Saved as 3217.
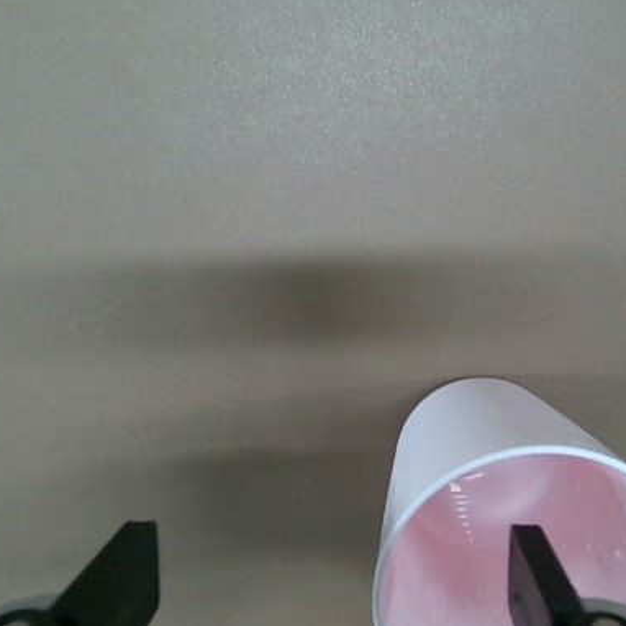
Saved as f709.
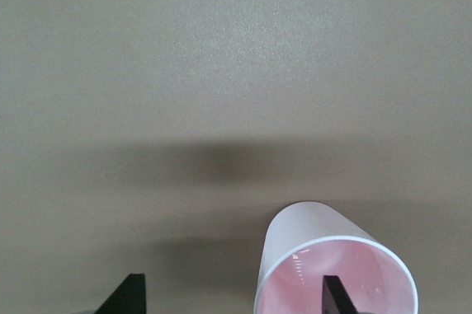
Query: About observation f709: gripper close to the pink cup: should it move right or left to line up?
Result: right
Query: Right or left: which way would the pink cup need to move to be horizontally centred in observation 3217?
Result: left
